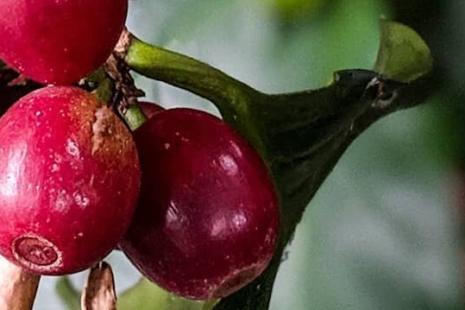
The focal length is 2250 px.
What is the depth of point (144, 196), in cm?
17.4
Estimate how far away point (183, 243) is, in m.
0.17
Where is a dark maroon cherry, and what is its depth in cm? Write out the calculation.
Position in the image: (201, 206)
Endpoints: (185, 108), (216, 298)
Size in the image = √((216 − 185)² + (298 − 108)²) = 193 px
Physical size ≈ 1.5 cm
Depth = focal length × physical size / size in the image = 2250 × 1.5 / 193 = 17.5 cm
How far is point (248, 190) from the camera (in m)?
0.17
